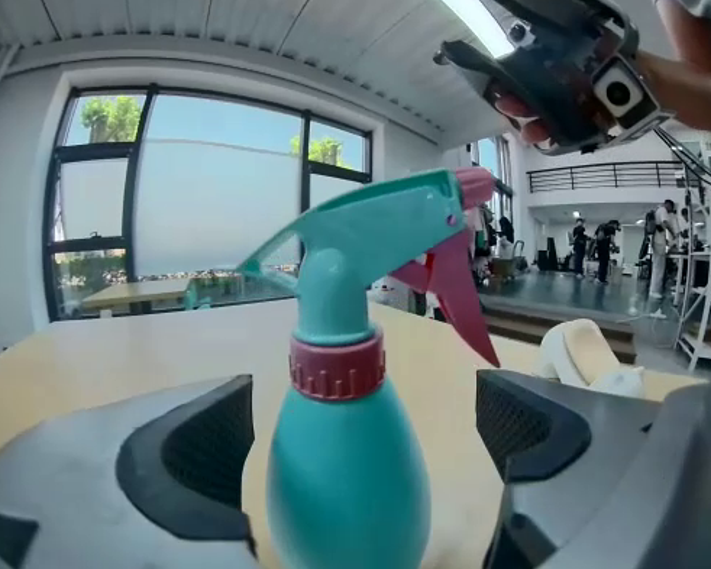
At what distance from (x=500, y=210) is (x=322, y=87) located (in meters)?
6.02

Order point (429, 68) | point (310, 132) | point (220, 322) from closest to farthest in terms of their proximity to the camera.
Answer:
point (220, 322)
point (429, 68)
point (310, 132)

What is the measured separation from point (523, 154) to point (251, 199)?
9059 millimetres

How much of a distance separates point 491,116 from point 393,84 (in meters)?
1.47

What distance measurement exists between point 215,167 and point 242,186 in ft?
1.11

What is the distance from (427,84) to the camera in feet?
6.20

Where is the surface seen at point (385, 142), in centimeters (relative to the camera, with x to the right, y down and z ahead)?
(38.2, -184.4, 249.4)

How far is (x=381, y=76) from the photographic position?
5.951 feet

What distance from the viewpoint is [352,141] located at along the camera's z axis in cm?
258.3

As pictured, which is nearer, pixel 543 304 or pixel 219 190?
pixel 219 190

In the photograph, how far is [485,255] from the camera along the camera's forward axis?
3630 millimetres

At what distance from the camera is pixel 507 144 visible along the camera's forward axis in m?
5.69

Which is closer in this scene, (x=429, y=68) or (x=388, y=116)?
(x=429, y=68)

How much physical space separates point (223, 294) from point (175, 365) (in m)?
2.09

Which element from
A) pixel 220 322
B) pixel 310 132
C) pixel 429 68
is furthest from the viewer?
pixel 310 132

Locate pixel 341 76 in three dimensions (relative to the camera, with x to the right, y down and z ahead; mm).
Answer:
(-192, -2299, 1829)

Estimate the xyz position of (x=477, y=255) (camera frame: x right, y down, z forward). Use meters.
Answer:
(2.166, -0.500, 3.553)

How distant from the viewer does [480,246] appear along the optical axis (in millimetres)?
3268

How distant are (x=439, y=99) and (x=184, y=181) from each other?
10.115 feet

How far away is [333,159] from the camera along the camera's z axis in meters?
2.48

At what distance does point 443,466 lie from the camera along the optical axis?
0.16 meters

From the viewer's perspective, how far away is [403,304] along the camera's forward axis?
101.22 inches

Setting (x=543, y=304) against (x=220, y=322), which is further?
(x=543, y=304)
